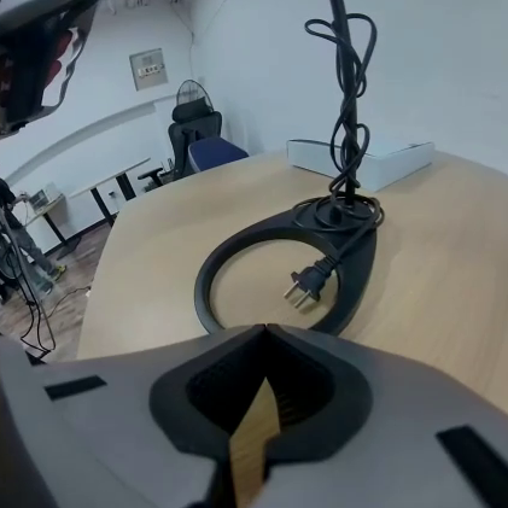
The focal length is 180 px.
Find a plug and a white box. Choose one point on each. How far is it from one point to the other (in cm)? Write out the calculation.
Plug: pixel (313, 279), depth ~ 13.8 cm
White box: pixel (387, 161), depth ~ 24.5 cm
Offset across the image ~ 21.5 cm
Depth offset = 24.5 - 13.8 = 10.7 cm
Straight-line distance = sqrt(offset across the image**2 + depth offset**2) = sqrt(21.5**2 + 10.7**2) = 24.0 cm
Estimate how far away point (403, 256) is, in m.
0.158
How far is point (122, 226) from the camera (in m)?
0.329
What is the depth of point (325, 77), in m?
0.747
